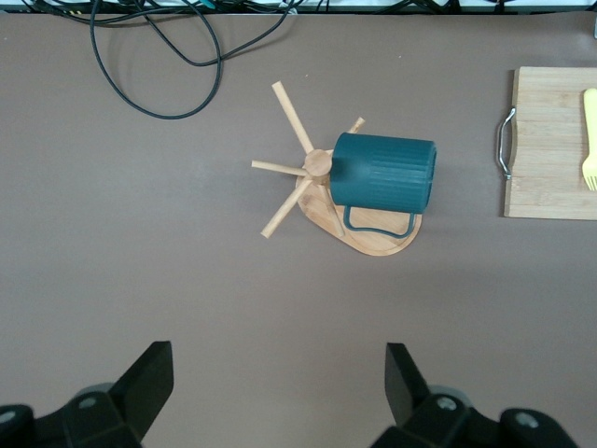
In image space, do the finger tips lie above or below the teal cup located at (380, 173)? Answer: Below
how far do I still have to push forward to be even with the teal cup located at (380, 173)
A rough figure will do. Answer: About 20 centimetres
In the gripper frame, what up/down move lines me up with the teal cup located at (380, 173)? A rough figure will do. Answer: 10 centimetres up
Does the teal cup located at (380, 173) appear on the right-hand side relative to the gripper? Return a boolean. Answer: True
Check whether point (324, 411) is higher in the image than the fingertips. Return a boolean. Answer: False
